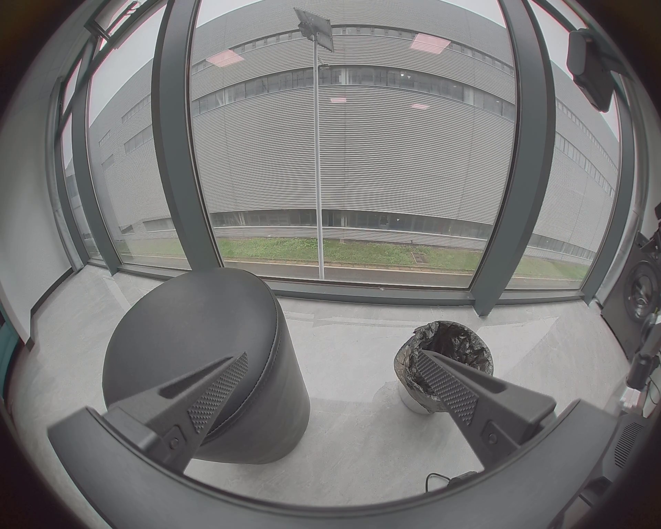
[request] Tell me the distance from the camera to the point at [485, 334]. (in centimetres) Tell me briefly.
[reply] Depth: 63.9 cm.
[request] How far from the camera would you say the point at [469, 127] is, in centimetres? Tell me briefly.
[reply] Its depth is about 46.1 cm.
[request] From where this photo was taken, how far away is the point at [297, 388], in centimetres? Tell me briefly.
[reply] I'd estimate 29.4 cm.
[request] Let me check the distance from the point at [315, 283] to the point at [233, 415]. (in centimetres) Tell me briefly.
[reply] It comes to 79.8 cm.
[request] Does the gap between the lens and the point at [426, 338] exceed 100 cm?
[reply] No.
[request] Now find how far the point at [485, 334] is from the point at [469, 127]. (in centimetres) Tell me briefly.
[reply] The distance is about 89.8 cm.
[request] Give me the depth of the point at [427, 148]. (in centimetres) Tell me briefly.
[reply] The depth is 54.4 cm.
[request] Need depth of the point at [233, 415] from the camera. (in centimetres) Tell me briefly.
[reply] Estimated at 12.6 cm.
